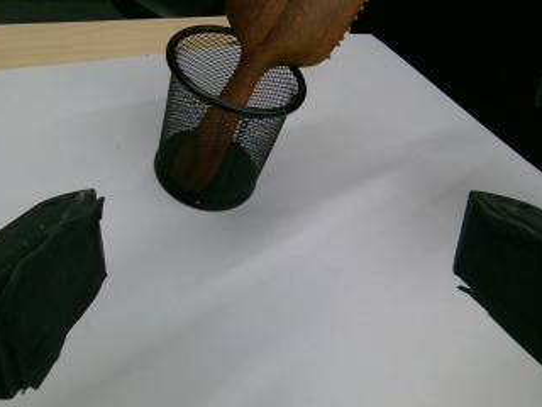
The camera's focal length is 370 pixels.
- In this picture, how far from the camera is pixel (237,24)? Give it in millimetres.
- about 239 mm
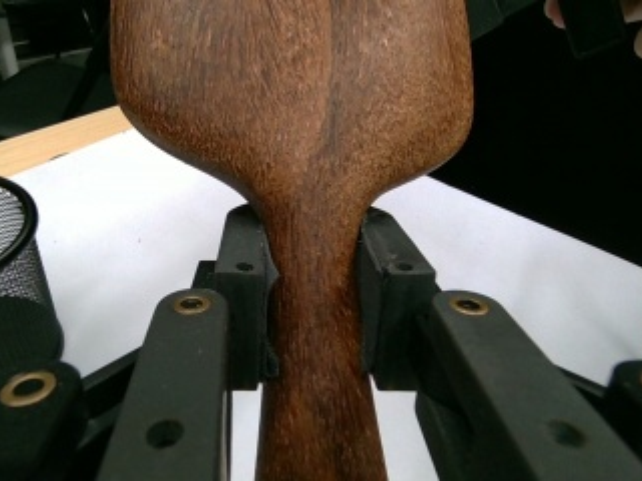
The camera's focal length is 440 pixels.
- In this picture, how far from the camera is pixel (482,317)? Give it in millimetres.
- about 66 mm
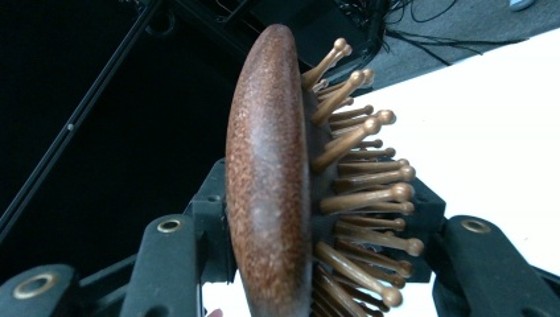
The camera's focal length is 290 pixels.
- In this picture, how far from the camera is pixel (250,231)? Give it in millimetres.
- about 58 mm
